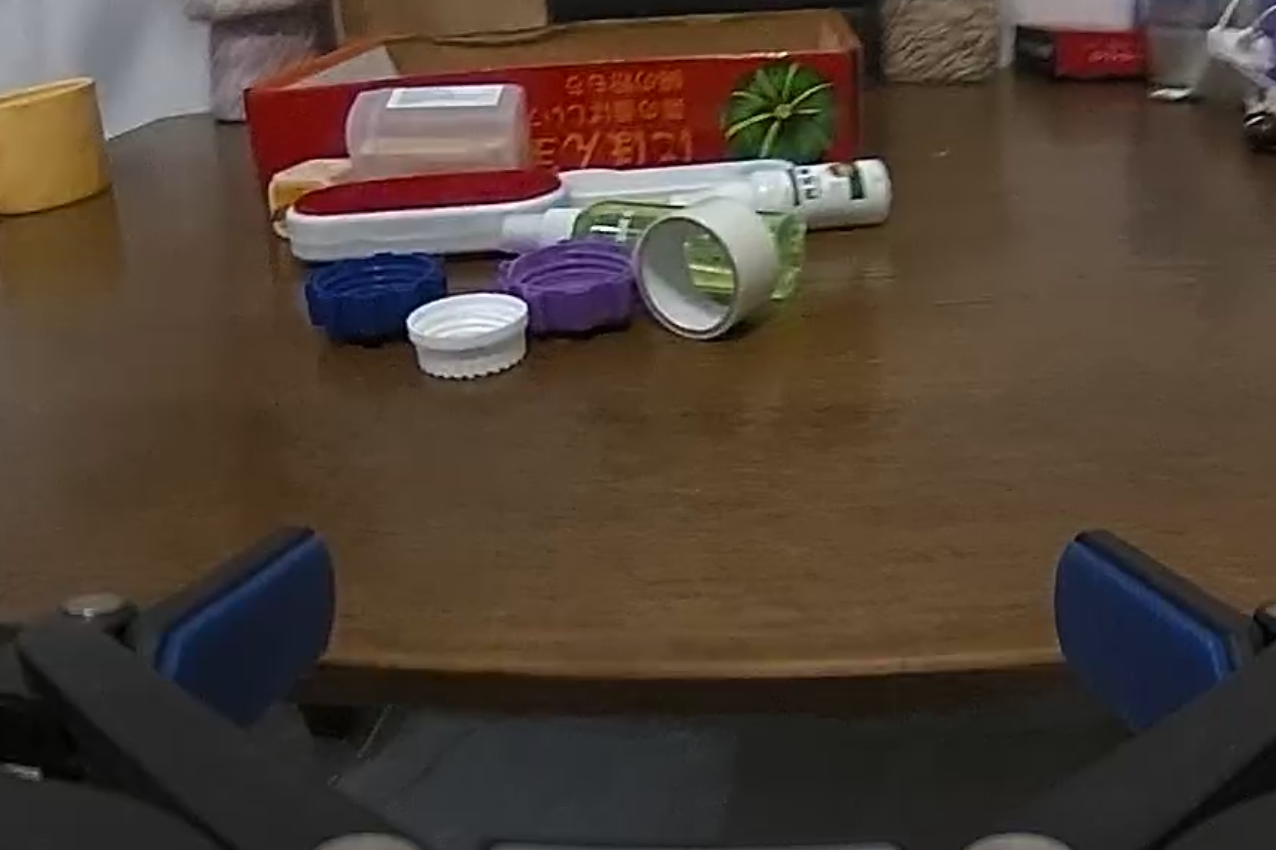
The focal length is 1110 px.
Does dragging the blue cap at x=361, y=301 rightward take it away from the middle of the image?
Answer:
No.
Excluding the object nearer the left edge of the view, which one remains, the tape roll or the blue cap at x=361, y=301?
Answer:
The tape roll.
